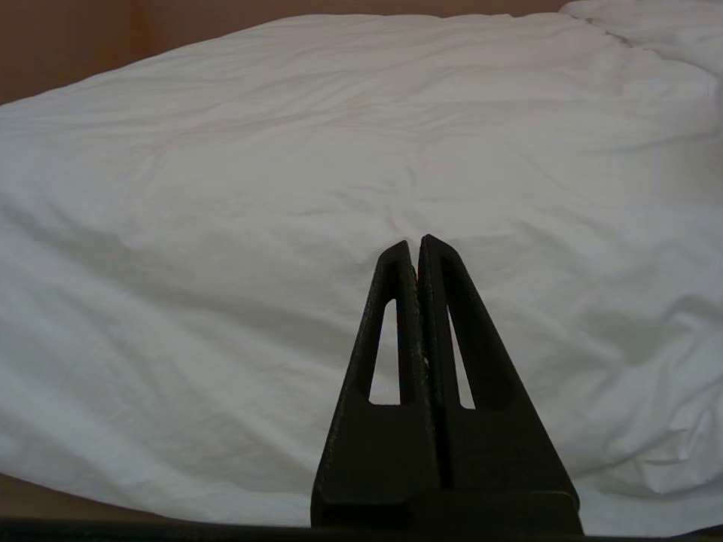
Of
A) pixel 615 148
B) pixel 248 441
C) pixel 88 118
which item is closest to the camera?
pixel 248 441

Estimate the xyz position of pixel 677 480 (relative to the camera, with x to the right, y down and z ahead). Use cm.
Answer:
(26.6, 17.7, 39.9)

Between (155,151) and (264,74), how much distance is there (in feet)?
1.390

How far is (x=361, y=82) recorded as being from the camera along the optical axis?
2.598ft

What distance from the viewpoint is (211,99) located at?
76.4 cm

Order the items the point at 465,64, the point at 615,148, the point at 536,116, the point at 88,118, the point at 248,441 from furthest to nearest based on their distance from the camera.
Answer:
the point at 465,64, the point at 88,118, the point at 536,116, the point at 615,148, the point at 248,441

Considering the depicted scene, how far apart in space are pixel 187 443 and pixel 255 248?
0.192 metres

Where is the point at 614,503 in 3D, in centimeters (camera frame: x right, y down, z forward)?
(22.1, 20.4, 41.6)

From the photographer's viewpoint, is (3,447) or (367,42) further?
(367,42)

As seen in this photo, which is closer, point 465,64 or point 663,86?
point 663,86

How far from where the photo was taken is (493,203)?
45.4cm

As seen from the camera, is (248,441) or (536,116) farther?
(536,116)

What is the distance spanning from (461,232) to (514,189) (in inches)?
2.88

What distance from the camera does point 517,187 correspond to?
46.4cm

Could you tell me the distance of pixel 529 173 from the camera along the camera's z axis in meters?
0.474

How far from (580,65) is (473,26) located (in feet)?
2.117

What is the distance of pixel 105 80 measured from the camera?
3.033 ft

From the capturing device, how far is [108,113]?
71.0 cm

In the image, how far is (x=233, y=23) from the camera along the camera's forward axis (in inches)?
97.82

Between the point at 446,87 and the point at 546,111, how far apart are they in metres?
0.192

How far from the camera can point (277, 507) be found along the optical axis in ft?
1.436

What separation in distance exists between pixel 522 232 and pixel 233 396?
0.307m

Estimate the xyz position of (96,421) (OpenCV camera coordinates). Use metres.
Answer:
(-0.251, 0.142, 0.466)
